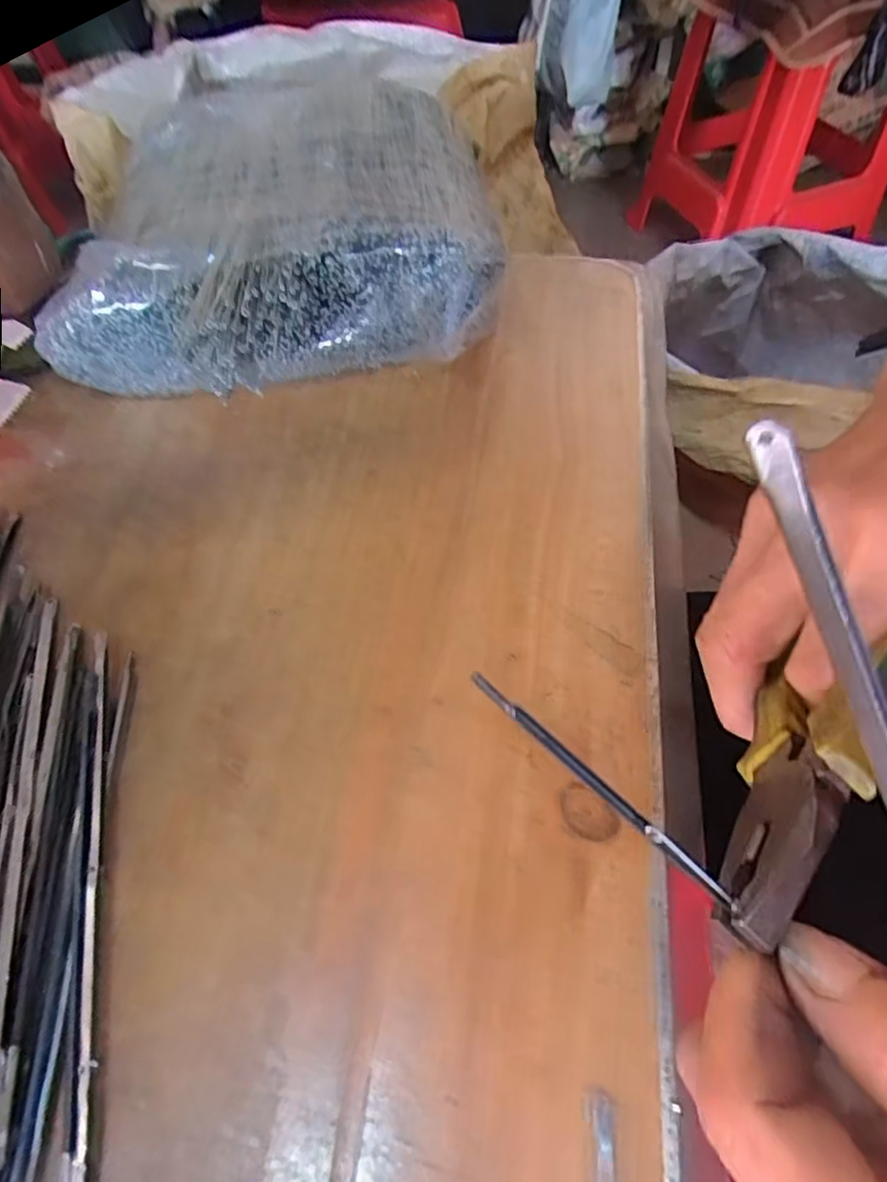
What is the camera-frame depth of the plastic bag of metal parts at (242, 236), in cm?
35.6
